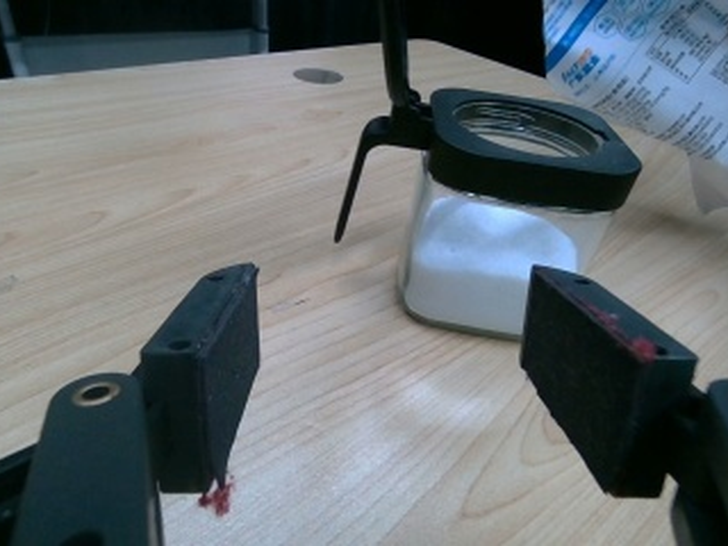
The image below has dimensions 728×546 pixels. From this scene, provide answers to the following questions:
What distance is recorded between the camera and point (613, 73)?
0.862 ft

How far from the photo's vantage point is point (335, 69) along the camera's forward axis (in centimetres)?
51.1

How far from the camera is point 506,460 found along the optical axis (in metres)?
0.168

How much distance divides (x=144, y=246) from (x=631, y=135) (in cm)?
42.4

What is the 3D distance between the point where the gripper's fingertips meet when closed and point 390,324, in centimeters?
10.1

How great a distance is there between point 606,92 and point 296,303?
0.654 ft

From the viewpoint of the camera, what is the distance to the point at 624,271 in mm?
271

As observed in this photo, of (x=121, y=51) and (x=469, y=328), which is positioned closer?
(x=469, y=328)

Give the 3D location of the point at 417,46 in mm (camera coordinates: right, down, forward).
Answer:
(67, -287, 628)

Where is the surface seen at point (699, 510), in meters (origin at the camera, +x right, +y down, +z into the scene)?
(0.042, 0.030, 0.063)

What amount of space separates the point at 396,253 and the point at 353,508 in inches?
5.41

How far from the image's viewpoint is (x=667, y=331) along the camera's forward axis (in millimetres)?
234

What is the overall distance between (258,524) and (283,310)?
9.1 centimetres

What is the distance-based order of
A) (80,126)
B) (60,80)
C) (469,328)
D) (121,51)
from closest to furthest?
(469,328)
(80,126)
(60,80)
(121,51)

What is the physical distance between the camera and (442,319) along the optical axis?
8.34 inches

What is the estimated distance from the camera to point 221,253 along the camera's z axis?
0.783 feet

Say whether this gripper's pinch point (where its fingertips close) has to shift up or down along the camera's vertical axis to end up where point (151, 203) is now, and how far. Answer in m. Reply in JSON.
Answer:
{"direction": "up", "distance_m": 0.046}

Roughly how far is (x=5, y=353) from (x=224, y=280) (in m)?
0.140

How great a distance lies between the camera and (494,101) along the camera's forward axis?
0.704ft

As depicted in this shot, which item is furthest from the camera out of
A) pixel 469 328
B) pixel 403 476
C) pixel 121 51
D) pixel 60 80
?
pixel 121 51

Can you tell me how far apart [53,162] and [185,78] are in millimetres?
184

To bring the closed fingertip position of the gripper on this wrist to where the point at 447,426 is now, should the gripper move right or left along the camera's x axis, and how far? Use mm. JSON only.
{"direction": "right", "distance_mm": 24}

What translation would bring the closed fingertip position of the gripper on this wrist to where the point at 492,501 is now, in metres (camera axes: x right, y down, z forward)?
(0.035, 0.064, 0.042)

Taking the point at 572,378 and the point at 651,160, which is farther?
the point at 651,160

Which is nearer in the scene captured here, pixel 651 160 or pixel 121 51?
pixel 651 160

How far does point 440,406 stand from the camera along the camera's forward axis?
0.183m

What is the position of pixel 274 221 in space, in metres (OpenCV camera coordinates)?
(-0.049, -0.028, 0.266)
